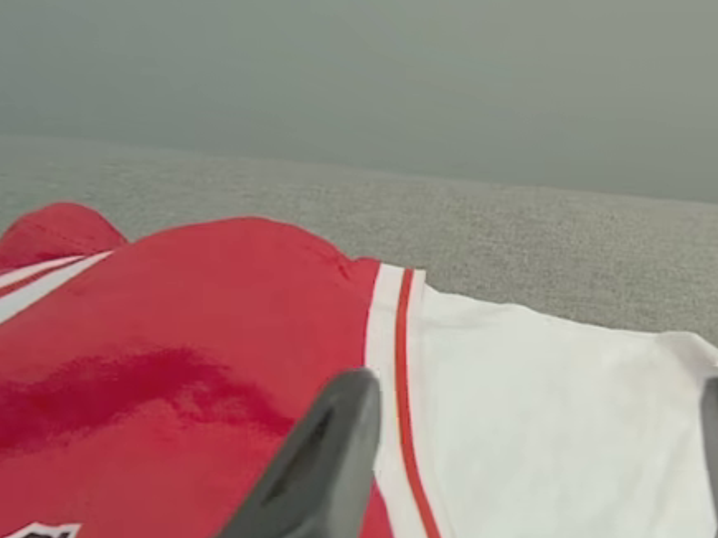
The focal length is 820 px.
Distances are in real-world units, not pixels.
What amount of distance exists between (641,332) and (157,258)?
0.517 feet

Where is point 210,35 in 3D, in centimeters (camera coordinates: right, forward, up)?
(-10.7, 64.4, 17.3)

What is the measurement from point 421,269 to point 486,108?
1.037 feet

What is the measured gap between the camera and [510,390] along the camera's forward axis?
9.65 inches

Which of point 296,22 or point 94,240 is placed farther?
point 296,22

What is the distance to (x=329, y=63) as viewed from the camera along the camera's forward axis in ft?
2.046

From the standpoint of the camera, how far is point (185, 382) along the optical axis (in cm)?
21.5

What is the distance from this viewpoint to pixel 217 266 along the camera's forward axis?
25.2 centimetres

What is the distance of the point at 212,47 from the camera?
64.8 centimetres

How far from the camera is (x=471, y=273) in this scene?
1.038 ft

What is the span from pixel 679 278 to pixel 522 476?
137 millimetres

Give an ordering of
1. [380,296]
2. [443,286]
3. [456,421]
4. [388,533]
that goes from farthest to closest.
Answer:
1. [443,286]
2. [380,296]
3. [456,421]
4. [388,533]

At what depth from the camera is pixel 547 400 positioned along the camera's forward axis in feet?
0.793

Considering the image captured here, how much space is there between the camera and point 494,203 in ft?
1.261

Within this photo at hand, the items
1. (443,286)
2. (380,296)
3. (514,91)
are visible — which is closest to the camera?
(380,296)

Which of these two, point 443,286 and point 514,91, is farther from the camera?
point 514,91

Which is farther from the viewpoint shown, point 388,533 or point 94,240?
point 94,240

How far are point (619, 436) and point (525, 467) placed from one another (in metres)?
0.032

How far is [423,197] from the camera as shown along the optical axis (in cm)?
39.0

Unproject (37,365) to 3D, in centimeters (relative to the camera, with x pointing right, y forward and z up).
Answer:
(-7.8, 21.5, -2.4)

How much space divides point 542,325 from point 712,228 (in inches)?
5.35

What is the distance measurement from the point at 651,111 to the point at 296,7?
0.265 m

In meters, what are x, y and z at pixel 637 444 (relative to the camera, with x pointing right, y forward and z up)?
(0.081, 0.225, -0.052)
